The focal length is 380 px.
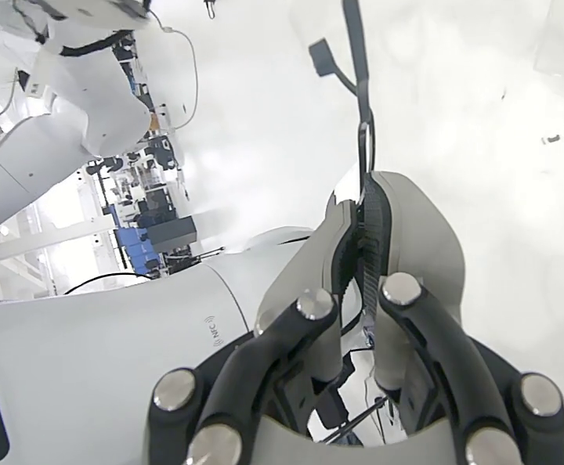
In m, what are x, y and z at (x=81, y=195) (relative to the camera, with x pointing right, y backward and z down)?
(-2.260, -4.647, -0.440)

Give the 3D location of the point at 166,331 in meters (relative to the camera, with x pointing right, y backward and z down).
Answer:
(-0.137, -0.503, 0.122)

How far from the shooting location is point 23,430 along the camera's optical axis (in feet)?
1.28

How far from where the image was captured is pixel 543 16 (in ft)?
0.59

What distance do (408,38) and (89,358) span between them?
46.4 cm

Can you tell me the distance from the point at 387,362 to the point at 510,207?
0.695 feet

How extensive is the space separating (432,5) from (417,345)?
268 mm

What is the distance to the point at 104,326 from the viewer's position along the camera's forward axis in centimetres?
48.3

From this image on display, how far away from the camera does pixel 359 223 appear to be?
11.1 centimetres

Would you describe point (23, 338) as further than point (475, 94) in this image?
Yes

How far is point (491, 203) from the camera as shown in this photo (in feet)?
0.83

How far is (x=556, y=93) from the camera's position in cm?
18.7

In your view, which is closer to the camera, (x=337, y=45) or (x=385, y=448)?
(x=385, y=448)

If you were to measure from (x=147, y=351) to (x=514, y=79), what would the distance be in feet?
1.56

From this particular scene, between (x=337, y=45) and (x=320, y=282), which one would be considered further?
(x=337, y=45)

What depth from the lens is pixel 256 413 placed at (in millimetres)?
68

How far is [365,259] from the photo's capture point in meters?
0.11
